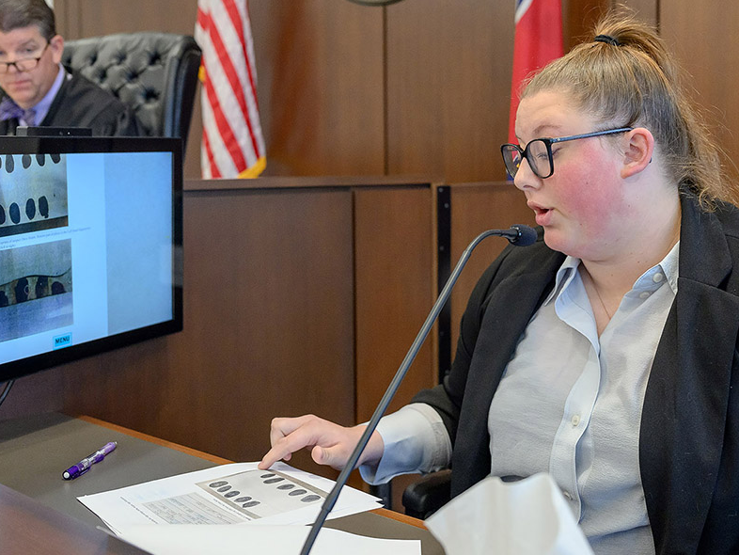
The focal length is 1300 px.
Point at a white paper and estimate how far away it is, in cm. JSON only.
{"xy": [226, 499], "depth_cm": 130.8}
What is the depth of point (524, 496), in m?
0.880
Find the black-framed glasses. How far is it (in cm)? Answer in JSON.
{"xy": [542, 151], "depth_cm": 145.8}
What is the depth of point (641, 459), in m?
1.365
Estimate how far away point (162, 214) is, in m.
1.675
